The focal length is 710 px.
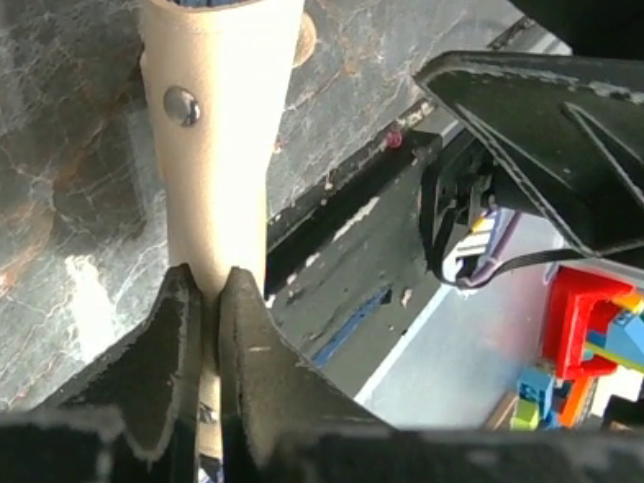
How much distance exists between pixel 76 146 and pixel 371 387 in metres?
0.279

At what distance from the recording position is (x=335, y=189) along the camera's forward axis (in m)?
0.331

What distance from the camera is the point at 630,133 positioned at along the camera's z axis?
0.193 metres

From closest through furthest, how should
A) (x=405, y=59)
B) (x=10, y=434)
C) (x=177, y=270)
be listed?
(x=10, y=434)
(x=177, y=270)
(x=405, y=59)

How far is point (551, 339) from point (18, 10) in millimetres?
800

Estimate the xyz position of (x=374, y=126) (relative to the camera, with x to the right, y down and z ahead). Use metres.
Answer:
(0.023, -0.054, 0.335)

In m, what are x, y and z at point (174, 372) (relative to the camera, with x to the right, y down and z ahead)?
(-0.019, 0.016, 0.089)

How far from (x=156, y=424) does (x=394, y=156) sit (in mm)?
311

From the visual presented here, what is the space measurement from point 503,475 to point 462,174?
1.338ft

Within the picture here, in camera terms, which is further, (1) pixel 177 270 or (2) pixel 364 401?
(2) pixel 364 401

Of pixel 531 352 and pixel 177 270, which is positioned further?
pixel 531 352

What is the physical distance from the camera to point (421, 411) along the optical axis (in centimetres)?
53.2

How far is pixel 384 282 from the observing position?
1.286 ft

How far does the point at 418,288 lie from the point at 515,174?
0.233 m

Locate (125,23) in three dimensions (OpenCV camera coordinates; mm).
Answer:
(-53, -58, 182)

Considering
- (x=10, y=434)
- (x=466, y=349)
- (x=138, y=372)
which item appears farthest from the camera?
(x=466, y=349)

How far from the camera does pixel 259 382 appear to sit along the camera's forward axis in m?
0.087

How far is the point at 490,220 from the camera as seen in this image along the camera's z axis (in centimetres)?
50.9

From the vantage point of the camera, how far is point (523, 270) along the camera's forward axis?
2.258 feet

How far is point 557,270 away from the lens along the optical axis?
82.7 centimetres

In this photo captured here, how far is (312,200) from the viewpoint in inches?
12.29

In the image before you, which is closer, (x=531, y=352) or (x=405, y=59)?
(x=405, y=59)

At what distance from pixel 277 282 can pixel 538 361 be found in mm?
650
